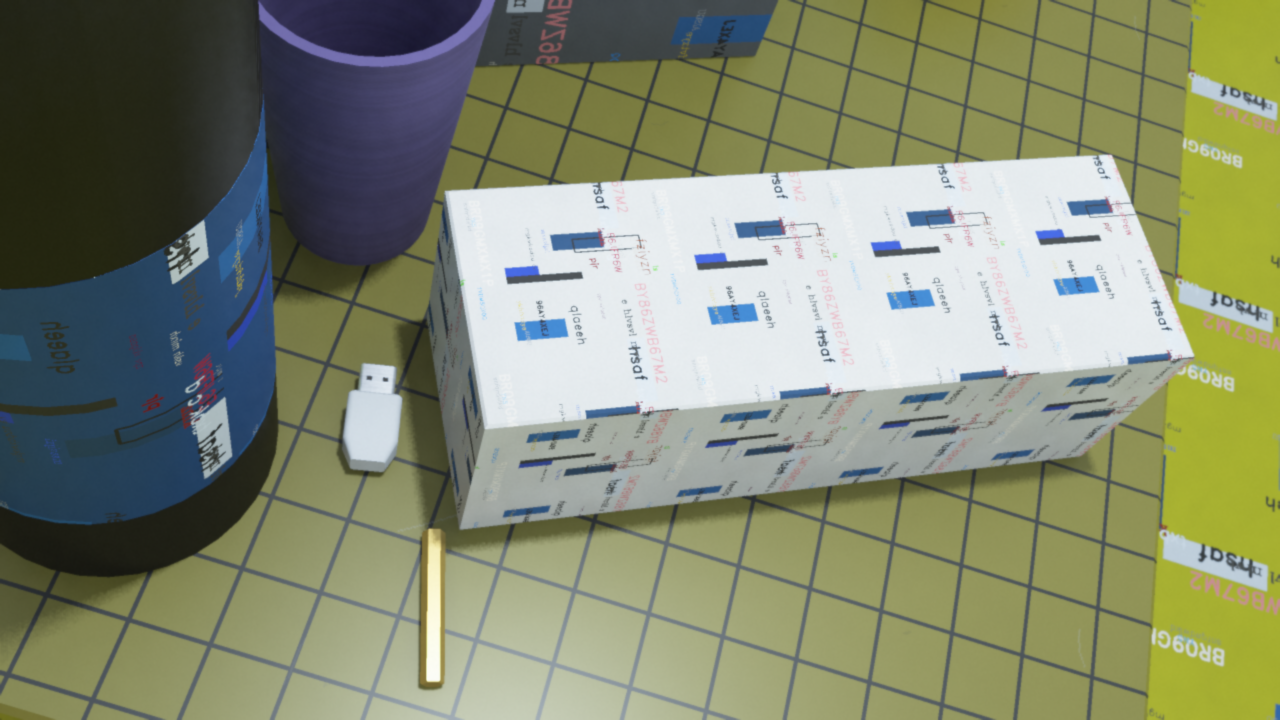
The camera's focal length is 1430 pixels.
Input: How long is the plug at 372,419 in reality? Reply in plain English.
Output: Roughly 3.2 cm at its longest.
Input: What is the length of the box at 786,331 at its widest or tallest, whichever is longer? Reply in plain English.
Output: My estimate is 21.3 cm.
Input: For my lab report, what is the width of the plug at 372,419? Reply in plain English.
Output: Approximately 1.5 cm.
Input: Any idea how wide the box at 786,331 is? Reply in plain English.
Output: That'd be about 9.7 cm.
